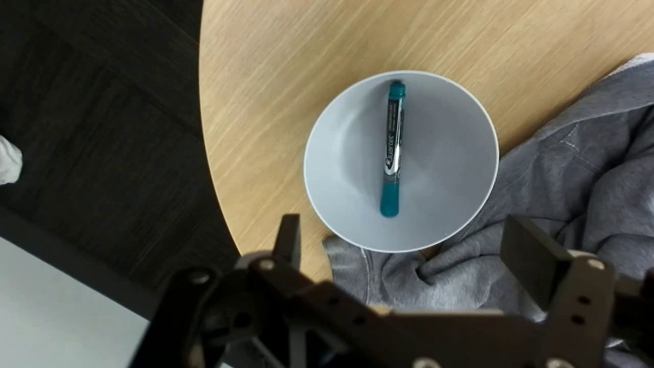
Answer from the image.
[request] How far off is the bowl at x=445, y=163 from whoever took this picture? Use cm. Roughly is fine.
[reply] 38cm
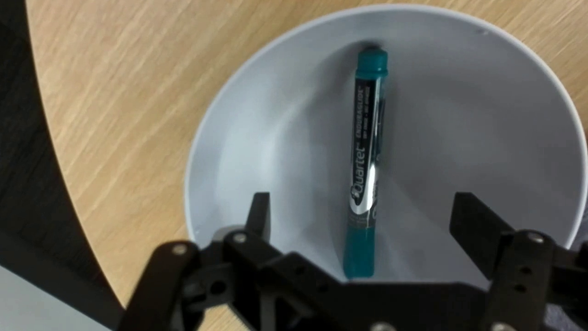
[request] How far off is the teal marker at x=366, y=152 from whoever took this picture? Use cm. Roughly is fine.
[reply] 18cm
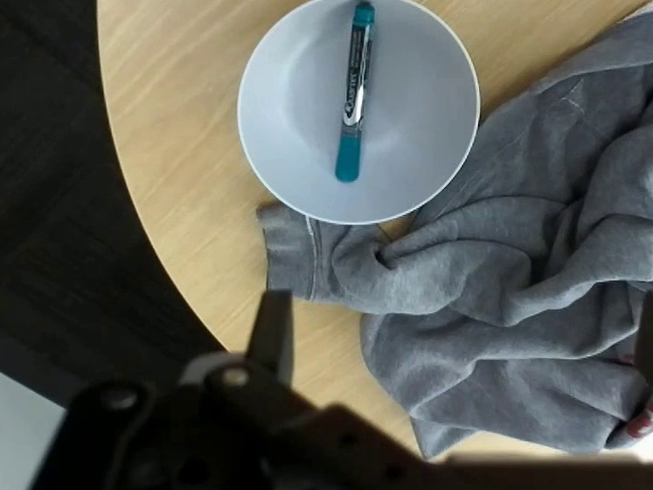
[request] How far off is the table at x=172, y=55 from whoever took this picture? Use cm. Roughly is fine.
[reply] 47cm
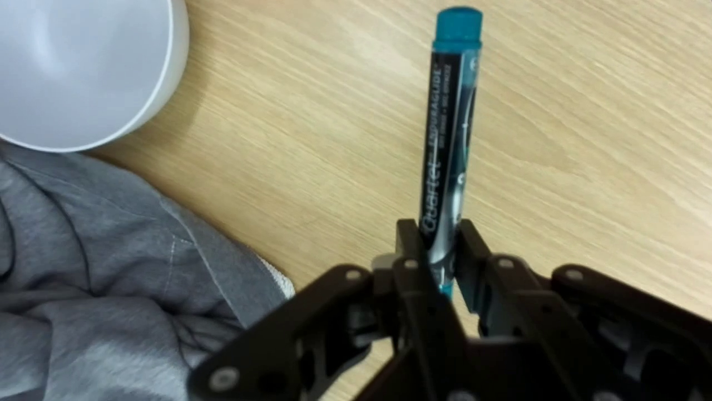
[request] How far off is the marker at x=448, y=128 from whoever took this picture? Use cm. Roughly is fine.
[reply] 13cm
